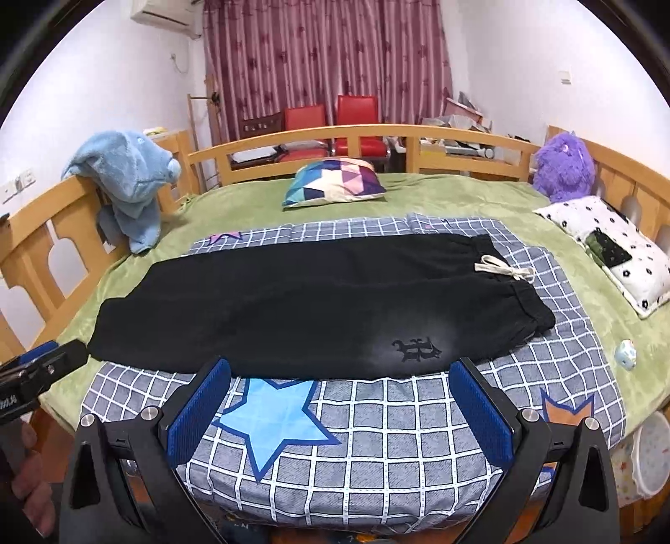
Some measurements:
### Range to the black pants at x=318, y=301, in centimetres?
42.7 centimetres

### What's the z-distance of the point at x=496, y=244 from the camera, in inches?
22.6 inches

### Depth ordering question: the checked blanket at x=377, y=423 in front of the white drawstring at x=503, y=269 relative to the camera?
yes

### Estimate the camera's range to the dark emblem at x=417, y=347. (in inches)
14.4 inches

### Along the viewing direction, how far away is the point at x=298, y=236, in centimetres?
69.0 centimetres

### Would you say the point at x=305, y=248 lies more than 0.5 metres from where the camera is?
yes

